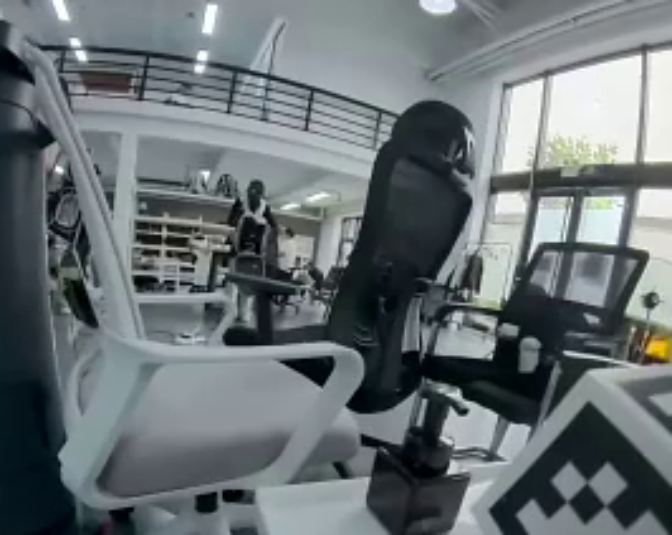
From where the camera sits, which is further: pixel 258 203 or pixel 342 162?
pixel 342 162

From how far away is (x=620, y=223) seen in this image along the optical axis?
13.304 feet

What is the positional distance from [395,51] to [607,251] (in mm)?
5733

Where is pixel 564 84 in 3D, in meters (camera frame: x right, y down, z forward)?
(3.053, -2.656, 4.878)

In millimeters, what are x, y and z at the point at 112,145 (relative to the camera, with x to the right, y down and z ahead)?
(-3058, -1866, 5025)

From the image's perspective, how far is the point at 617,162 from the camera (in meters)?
4.124

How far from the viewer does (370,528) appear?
27.9 cm

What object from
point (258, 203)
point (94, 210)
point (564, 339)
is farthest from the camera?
point (258, 203)

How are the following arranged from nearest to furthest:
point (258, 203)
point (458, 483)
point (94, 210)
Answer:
point (458, 483) → point (94, 210) → point (258, 203)

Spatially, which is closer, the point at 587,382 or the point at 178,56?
the point at 587,382

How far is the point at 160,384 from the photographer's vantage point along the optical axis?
0.570 metres

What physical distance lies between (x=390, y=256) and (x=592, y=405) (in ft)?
2.867

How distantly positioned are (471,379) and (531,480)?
104.4 centimetres

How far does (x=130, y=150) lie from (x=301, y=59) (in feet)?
9.049

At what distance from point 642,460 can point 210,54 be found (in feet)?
21.750

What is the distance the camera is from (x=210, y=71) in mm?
5350

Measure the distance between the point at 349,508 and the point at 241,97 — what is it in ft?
19.652

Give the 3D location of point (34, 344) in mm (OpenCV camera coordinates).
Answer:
(-512, 100, 534)

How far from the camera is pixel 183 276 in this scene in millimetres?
5313

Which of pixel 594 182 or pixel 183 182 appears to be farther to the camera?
pixel 183 182

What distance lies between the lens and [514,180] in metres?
5.367

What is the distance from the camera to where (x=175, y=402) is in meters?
0.522

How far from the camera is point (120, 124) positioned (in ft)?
16.018
